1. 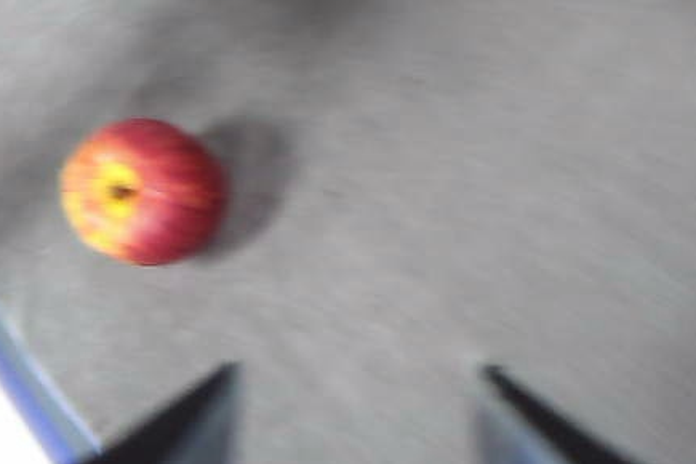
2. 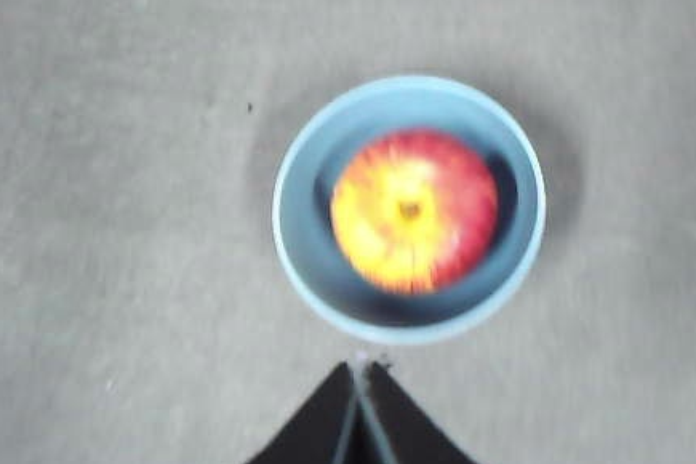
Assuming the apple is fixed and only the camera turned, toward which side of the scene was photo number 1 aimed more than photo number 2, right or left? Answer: right
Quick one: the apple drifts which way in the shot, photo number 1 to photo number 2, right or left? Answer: right
